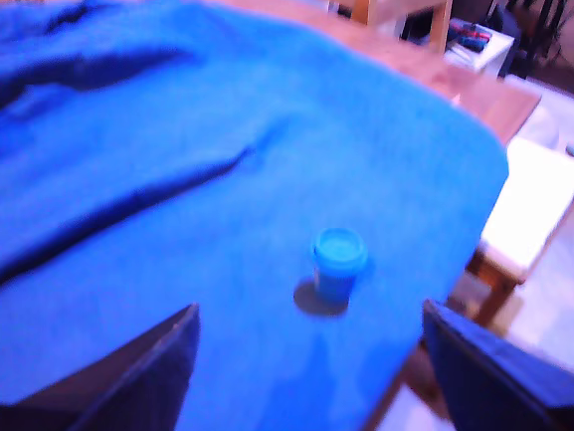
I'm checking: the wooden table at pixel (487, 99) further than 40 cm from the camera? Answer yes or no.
Yes.

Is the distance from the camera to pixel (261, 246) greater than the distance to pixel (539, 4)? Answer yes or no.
No.

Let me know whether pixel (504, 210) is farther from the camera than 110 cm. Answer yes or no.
No.

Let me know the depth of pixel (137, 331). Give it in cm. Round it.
26 cm.

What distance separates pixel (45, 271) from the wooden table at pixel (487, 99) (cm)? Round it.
54 cm.

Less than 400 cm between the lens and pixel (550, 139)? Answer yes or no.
Yes.

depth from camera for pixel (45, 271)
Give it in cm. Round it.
28 cm.

